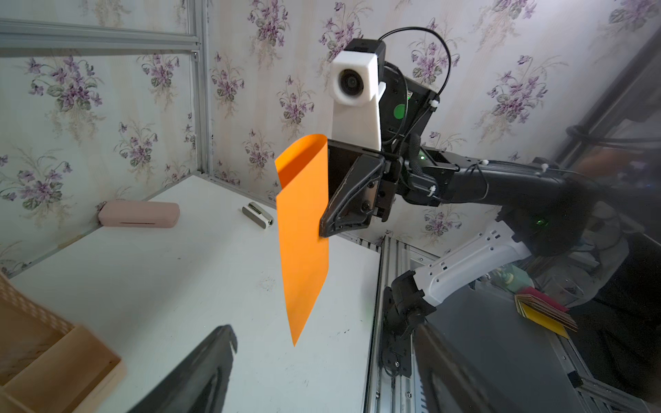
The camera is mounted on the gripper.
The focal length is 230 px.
How far must the end effector move forward until its tips are level with the orange paper at 306,273? Tell me briefly.
2.2 in along the approach axis.
Left or right of the claw is the orange paper at 306,273? Tell me briefly.
Left, as far as I can tell.
